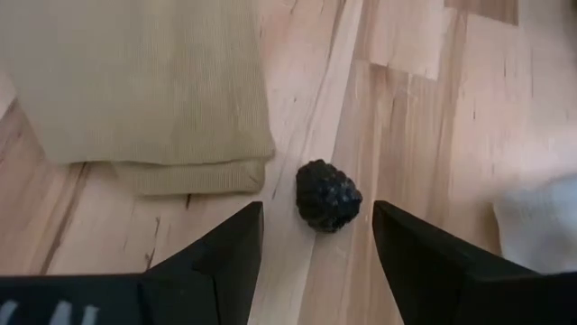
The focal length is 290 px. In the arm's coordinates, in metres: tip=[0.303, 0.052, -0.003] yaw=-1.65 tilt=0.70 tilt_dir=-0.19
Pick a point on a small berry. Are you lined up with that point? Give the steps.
Small berry: at (329, 196)
Spot straight below the gripper: (322, 213)
Offset right in the picture ≈ 0.001 m
Offset up in the picture ≈ 0.004 m
Picture right, in the arm's axes = (cos(yaw), sin(yaw)) = (cos(-1.65), sin(-1.65)) = (-0.079, -0.997)
Picture up, in the arm's axes = (-sin(yaw), cos(yaw)) = (0.997, -0.079)
Move = offset right × picture right + offset up × picture up = 0.001 × (-0.079, -0.997) + 0.004 × (0.997, -0.079) = (0.004, -0.001) m
New position = tip + move = (0.303, 0.052) + (0.004, -0.001) = (0.307, 0.051) m
Length of the move = √(0.004² + (-0.001)²) = 0.004 m
Lined up (within 0.02 m)? 0.004 < 0.02, so yes
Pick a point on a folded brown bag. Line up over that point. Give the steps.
Folded brown bag: at (136, 82)
Spot straight below the gripper: (322, 213)
Offset right in the picture ≈ -0.075 m
Offset up in the picture ≈ 0.051 m
Picture right, in the arm's axes = (cos(yaw), sin(yaw)) = (cos(-1.65), sin(-1.65)) = (-0.079, -0.997)
Picture up, in the arm's axes = (-sin(yaw), cos(yaw)) = (0.997, -0.079)
Move = offset right × picture right + offset up × picture up = -0.075 × (-0.079, -0.997) + 0.051 × (0.997, -0.079) = (0.057, 0.071) m
New position = tip + move = (0.303, 0.052) + (0.057, 0.071) = (0.360, 0.123) m
Length of the move = √(0.057² + 0.071²) = 0.091 m
Lined up to begin with (within 0.02 m)? 0.091 ≥ 0.02, so no
